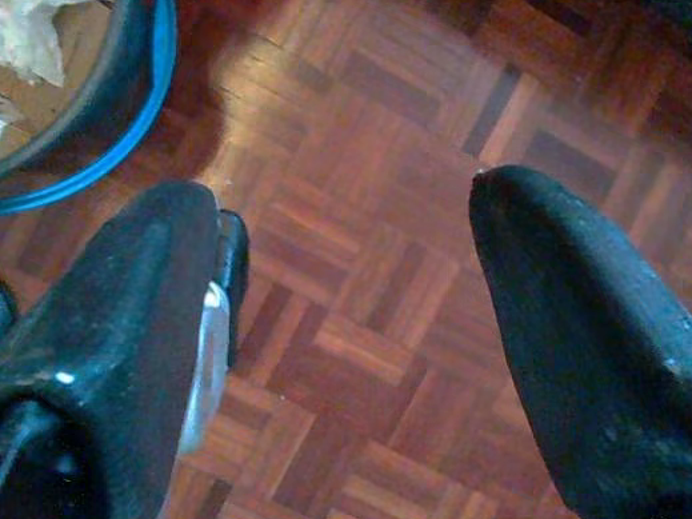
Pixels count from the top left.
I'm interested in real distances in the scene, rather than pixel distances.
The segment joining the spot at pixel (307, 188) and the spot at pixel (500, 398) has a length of 36.8cm.
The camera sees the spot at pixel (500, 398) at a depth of 70.6cm.
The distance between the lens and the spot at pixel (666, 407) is 5.6cm.
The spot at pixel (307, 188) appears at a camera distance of 64.8cm.
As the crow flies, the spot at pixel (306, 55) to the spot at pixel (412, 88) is 13.5cm.
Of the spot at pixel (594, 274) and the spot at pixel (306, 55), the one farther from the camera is the spot at pixel (306, 55).
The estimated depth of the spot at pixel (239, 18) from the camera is 61.1cm.
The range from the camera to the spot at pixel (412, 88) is 64.4cm.
